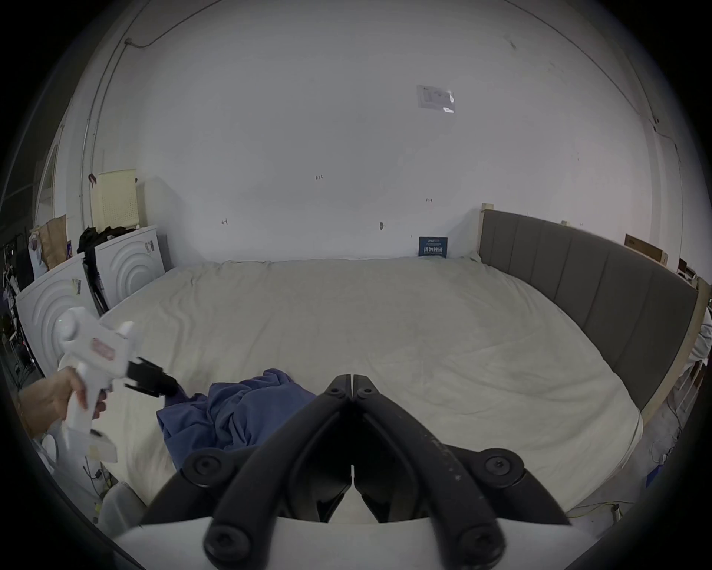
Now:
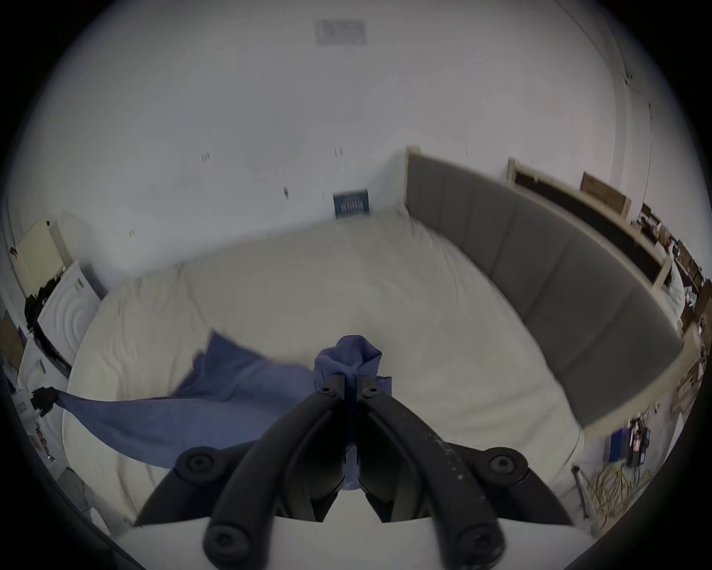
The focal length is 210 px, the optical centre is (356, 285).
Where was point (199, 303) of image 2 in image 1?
[296, 289]
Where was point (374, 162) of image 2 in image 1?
[455, 214]
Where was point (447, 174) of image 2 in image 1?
[518, 223]
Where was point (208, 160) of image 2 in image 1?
[320, 180]
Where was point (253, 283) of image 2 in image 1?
[352, 284]
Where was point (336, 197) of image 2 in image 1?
[421, 238]
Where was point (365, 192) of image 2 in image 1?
[445, 239]
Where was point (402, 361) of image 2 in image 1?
[496, 346]
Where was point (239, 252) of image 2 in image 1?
[333, 264]
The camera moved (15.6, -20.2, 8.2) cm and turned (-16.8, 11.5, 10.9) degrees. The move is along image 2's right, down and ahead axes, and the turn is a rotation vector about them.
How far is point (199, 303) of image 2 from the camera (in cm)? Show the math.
Match in image 1: (296, 289)
Lens distortion: too large to triangulate
Estimated depth ≈ 58.9 cm
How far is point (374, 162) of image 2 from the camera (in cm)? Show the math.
Match in image 1: (455, 214)
Lens distortion: too large to triangulate
Estimated depth ≈ 90.0 cm
